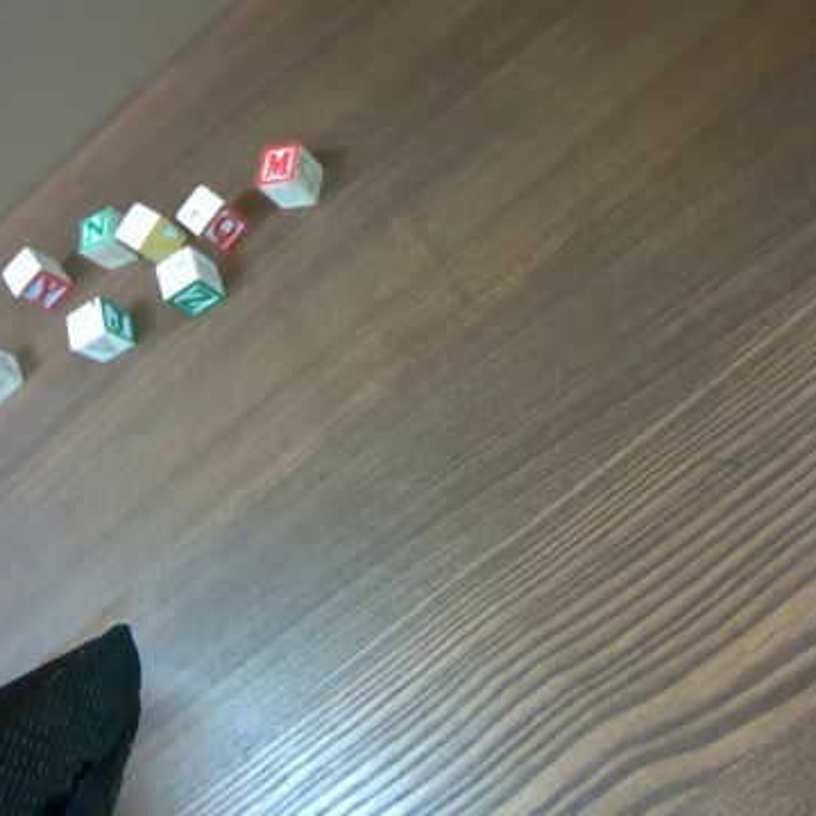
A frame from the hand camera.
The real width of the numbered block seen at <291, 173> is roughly 4 cm.
